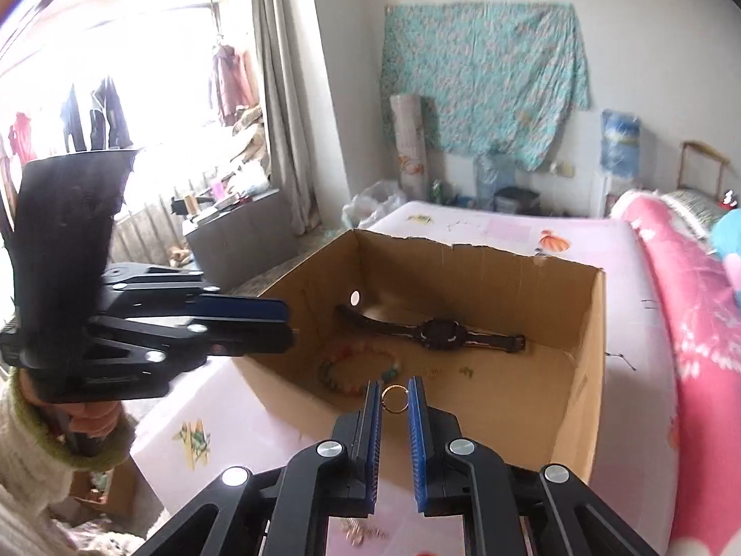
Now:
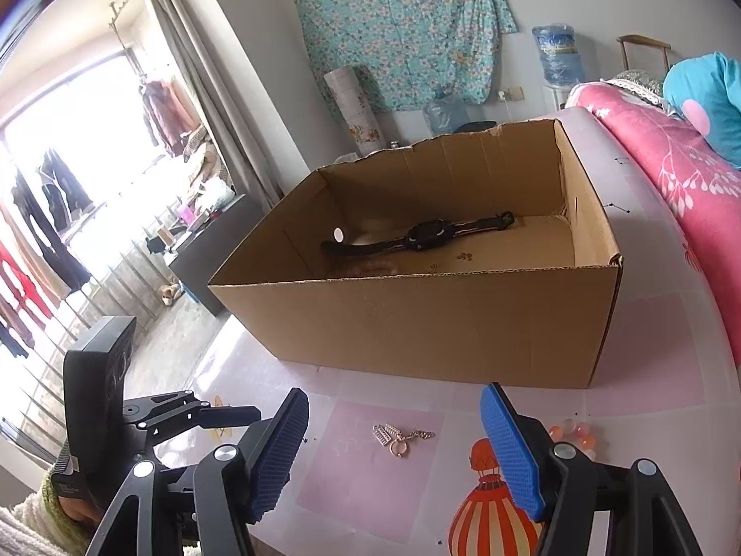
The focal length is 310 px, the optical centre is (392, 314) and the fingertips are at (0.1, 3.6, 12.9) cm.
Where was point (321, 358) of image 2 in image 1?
[305, 431]
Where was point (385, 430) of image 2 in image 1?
[346, 519]
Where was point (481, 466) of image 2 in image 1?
out of view
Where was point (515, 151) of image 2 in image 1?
[550, 285]
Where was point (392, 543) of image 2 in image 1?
out of view
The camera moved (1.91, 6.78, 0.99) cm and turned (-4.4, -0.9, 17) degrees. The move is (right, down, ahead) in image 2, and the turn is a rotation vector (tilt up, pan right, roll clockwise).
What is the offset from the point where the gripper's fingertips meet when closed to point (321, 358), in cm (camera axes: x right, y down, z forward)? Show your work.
In image 1: (305, 431)
Lens distortion: too large to triangulate
Depth by eye: about 26.4 cm
Right of the camera: about -6.2 cm
Down from the camera: about 3.8 cm
Offset = (right, down, depth) - fingertips = (-6.2, 3.8, 26.4) - (0.1, 3.6, 12.9) = (-6.3, 0.2, 13.5) cm
If I closed now, would that point be between the fingertips? no
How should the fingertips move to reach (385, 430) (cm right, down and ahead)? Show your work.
In image 1: (346, 519)
Lens distortion: too large to triangulate
Depth by eye: about 21.4 cm
Right of the camera: about -0.5 cm
Down from the camera: about 8.4 cm
Offset = (right, down, depth) - fingertips = (-0.5, 8.4, 21.4) - (0.1, 3.6, 12.9) = (-0.6, 4.8, 8.5) cm
If I closed now, would that point be between the fingertips? no
